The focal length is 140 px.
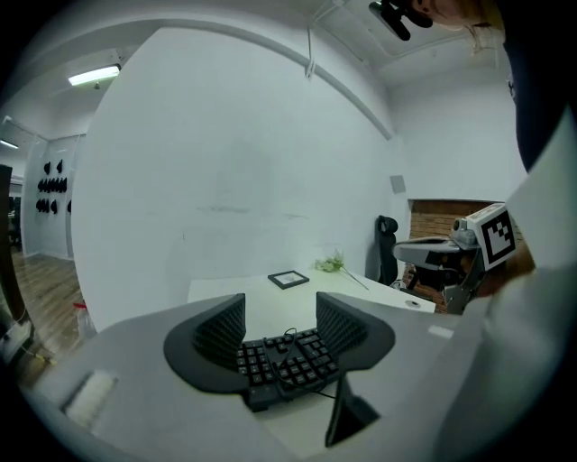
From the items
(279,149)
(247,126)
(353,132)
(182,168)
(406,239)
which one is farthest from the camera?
(406,239)

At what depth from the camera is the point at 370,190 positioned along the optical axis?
1039mm

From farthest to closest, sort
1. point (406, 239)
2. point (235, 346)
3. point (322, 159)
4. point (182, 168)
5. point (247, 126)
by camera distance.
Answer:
1. point (406, 239)
2. point (322, 159)
3. point (247, 126)
4. point (182, 168)
5. point (235, 346)

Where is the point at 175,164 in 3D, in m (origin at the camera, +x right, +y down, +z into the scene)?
(-0.397, -0.229, 0.380)

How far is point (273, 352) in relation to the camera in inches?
7.77

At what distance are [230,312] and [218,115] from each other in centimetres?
66.8

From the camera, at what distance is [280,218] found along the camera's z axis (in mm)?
624

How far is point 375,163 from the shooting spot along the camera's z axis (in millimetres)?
1074

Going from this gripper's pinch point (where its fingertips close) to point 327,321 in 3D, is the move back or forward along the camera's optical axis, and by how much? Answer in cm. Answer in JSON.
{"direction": "back", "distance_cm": 2.9}

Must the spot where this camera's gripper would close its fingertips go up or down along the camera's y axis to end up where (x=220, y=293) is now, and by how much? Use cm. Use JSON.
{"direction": "down", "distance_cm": 16.8}

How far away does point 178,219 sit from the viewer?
1.350ft

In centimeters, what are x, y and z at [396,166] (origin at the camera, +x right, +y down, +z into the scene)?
(129.2, -73.2, 126.4)

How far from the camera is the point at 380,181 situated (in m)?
1.13

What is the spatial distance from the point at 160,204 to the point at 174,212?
0.190 feet

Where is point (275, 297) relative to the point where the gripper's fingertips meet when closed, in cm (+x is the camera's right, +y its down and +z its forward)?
(-4.6, 18.4, 32.9)

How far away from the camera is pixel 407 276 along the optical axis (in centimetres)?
126.9

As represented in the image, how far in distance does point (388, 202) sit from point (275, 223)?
134.9cm

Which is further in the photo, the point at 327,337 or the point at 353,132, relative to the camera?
the point at 353,132

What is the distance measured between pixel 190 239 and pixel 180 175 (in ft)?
0.77

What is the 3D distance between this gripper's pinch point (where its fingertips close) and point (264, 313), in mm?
316

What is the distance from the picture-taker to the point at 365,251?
1.06 metres

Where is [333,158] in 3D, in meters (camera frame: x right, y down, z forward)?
(0.291, -0.439, 0.770)

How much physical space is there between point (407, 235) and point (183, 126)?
211.3 cm

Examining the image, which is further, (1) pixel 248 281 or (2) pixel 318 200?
(2) pixel 318 200

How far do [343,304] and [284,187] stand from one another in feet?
1.96

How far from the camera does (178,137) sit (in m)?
0.37

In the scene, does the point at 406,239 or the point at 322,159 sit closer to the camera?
the point at 322,159
